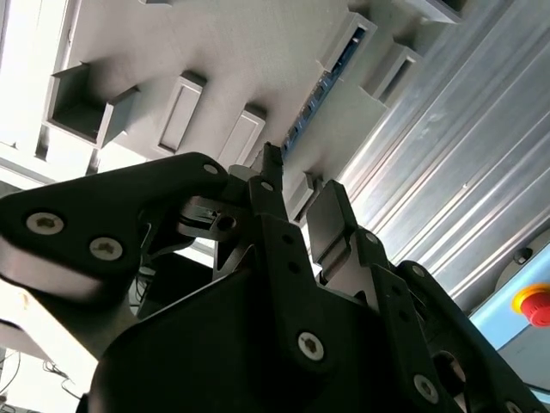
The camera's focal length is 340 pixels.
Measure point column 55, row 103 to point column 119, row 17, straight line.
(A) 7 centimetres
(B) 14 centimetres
A

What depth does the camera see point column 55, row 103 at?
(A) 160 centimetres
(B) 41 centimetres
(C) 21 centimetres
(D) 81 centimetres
C

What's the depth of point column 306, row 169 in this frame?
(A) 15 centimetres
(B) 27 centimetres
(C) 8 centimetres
B

